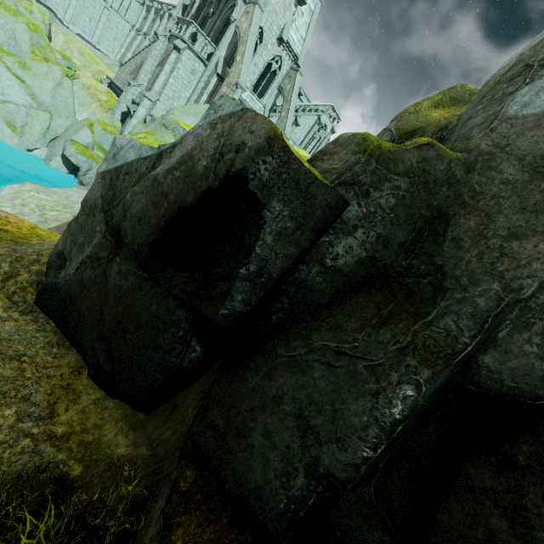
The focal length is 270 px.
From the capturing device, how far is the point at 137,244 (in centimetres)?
352

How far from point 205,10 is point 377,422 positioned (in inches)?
1434

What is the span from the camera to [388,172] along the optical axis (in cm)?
293

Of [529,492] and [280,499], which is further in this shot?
[280,499]

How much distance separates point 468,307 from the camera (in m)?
2.53

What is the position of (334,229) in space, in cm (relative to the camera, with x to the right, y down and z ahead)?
(72, -49, 312)

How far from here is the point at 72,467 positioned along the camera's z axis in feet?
12.1

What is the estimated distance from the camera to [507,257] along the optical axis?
2.49m

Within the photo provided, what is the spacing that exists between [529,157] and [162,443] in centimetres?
577

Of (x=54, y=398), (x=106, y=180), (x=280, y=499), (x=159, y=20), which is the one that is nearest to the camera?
(x=280, y=499)

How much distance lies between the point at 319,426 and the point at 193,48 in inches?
1132

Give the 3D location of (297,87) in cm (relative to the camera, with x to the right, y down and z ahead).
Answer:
(264, -1874, 2770)

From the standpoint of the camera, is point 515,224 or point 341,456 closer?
point 515,224

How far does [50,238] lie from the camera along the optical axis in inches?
261

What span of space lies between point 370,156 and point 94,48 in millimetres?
60037

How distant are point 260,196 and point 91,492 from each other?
4.35 m

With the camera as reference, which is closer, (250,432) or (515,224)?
(515,224)

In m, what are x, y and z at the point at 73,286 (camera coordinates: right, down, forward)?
(-3.22, 0.24, 4.42)

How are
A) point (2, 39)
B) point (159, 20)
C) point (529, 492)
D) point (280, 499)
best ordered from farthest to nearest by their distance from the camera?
point (159, 20), point (2, 39), point (280, 499), point (529, 492)

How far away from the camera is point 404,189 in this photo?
117 inches

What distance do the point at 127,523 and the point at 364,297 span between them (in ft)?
11.6

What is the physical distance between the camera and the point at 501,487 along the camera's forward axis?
2.38 metres

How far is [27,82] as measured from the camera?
62.7ft
